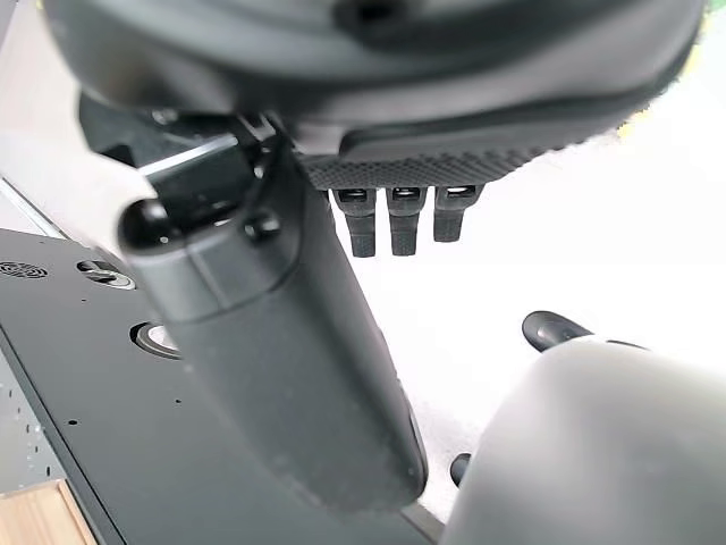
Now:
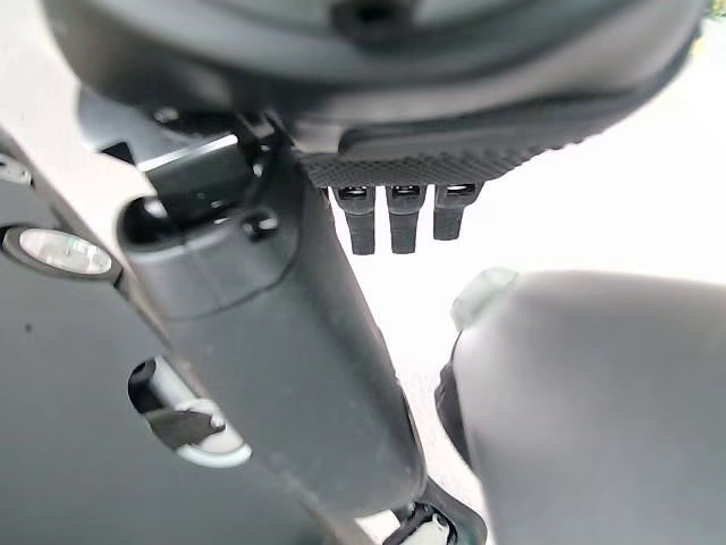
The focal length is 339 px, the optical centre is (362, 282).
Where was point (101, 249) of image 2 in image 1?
hidden
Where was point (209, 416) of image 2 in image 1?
hidden
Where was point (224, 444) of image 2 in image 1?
hidden
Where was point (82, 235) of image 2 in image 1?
hidden
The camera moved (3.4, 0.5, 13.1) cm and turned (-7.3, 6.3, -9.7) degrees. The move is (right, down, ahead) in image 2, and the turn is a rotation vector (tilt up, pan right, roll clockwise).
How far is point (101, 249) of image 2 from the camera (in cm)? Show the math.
Match in image 1: hidden, so can't triangulate
Estimated depth ≈ 73.1 cm
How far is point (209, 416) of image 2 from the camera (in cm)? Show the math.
Match in image 1: hidden, so can't triangulate
Estimated depth ≈ 52.0 cm
